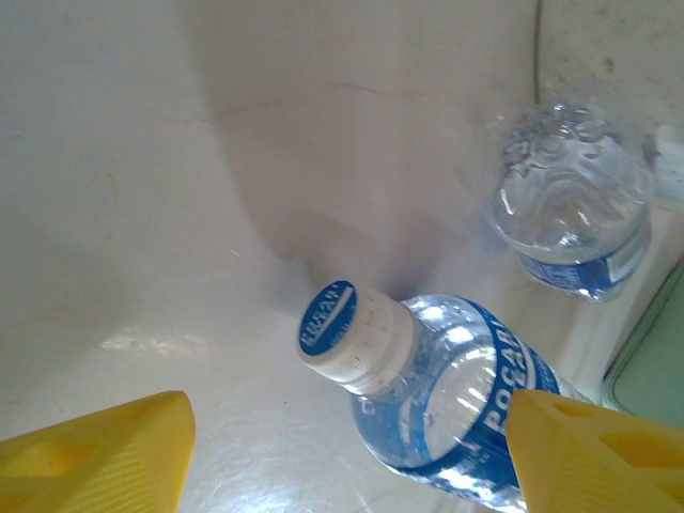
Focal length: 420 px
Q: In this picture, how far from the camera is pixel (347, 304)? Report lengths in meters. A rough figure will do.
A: Around 0.12 meters
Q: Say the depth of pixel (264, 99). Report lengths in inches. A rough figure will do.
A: Around 4 inches
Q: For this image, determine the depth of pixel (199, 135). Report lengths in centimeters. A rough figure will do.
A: Around 10 centimeters
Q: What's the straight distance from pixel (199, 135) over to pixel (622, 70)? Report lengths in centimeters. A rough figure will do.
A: Around 15 centimeters
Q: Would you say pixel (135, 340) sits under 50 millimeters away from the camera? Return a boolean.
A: False
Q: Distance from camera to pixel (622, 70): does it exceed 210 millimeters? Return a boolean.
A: False
